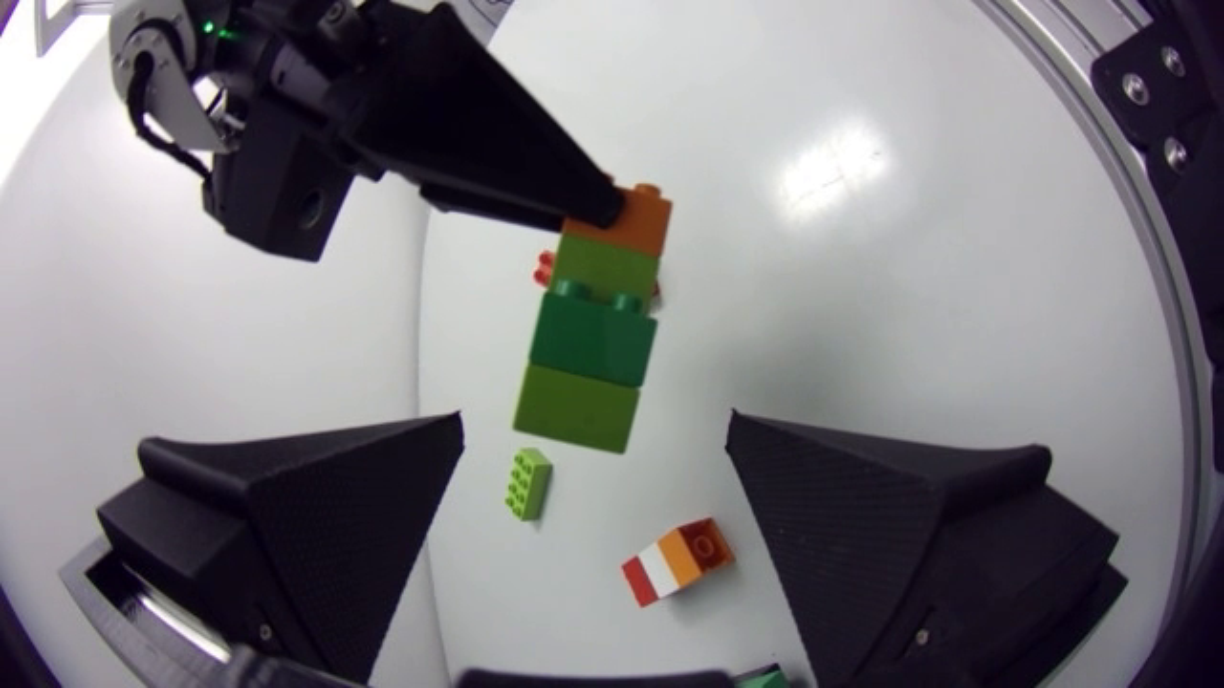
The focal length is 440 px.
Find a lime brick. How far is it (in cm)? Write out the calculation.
Location: (576, 409)
Endpoints: (521, 396), (631, 423)
Size in pixels = √((631 − 521)² + (423 − 396)²) = 113 px
Real size ≈ 3.0 cm
Distance from the camera = focal length × real size / size in pixels = 440 × 3.0 / 113 = 11.7 cm
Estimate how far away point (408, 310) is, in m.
0.801
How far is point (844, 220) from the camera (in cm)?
19.1
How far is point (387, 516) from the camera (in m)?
0.071
